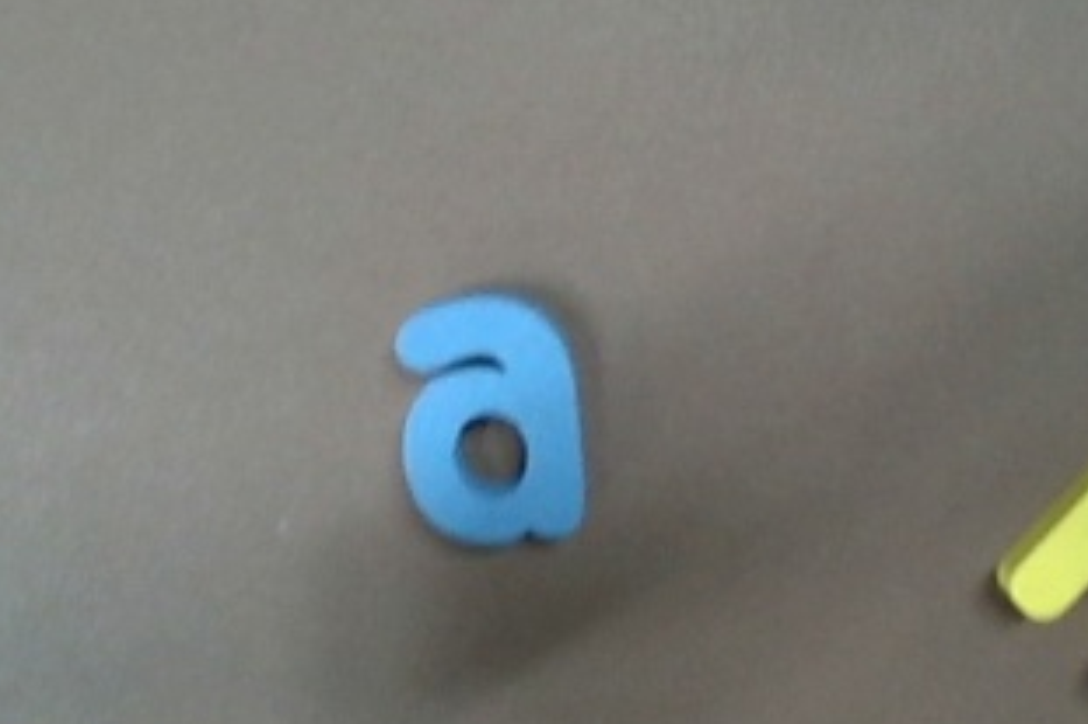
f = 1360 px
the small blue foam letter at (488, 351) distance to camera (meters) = 0.179
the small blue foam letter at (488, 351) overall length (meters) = 0.034
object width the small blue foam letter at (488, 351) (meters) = 0.023
